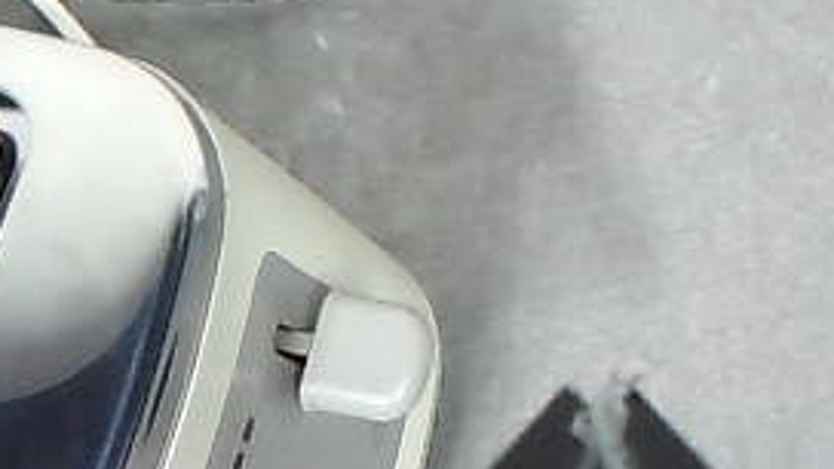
**Question:** Ignore everything else; how wide is the button at x=366, y=357, in m? A rough figure will do.
**Answer:** 0.03 meters

**Question:** Give me the range from the camera to the button at x=366, y=357. Measure in m. A rough figure will do.
**Answer:** 0.31 meters

**Question:** Compute the norm of the vector from the toaster at x=78, y=403 to the button at x=366, y=357. Measure in m. A rough figure will do.
**Answer:** 0.06 meters

